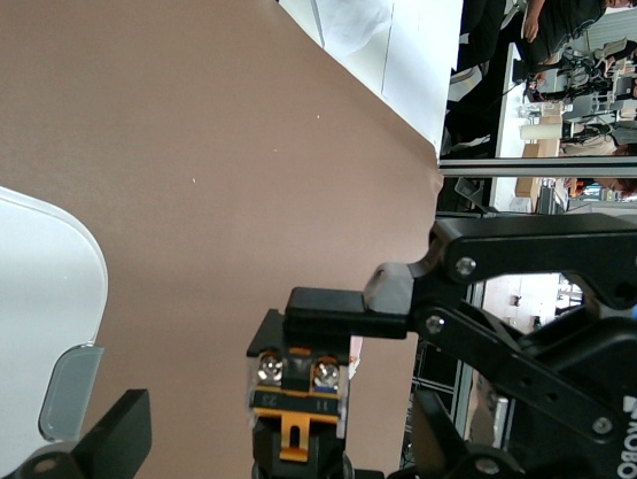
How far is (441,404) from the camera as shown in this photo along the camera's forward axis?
0.459 ft

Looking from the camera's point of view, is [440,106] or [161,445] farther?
[440,106]

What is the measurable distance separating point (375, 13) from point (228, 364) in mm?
715

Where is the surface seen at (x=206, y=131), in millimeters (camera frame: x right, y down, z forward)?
(-143, -137, 564)

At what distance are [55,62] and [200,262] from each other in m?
0.271

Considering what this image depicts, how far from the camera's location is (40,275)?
27.5 cm

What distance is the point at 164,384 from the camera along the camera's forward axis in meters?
0.541

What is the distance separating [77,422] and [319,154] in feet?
1.876

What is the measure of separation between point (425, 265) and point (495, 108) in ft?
6.479

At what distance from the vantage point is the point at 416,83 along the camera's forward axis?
1.078m

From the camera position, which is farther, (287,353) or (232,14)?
(232,14)

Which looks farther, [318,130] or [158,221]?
[318,130]

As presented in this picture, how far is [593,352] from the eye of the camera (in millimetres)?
176

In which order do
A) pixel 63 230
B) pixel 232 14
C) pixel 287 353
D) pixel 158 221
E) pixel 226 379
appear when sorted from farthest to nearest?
pixel 226 379 > pixel 232 14 > pixel 158 221 > pixel 63 230 > pixel 287 353

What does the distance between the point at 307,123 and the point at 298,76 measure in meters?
0.074

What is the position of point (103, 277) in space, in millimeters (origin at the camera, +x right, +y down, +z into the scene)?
(-152, 27, 309)

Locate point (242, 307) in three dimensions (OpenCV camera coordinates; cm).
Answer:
(-11.1, 9.9, 64.4)

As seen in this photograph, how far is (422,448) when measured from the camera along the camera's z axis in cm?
13.5

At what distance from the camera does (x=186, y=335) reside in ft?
1.852

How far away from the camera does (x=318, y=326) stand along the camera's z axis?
172 mm

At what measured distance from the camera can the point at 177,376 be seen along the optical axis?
55.7 centimetres

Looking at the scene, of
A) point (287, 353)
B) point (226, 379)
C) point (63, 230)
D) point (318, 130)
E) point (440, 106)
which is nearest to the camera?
point (287, 353)

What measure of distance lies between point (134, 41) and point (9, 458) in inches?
15.97
